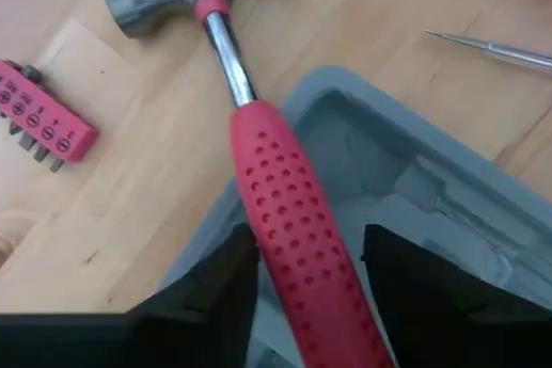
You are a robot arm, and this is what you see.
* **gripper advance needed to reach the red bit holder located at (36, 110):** 4 centimetres.
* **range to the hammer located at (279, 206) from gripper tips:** 2 centimetres.
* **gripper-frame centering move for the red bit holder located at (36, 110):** 11 centimetres left, 4 centimetres up.
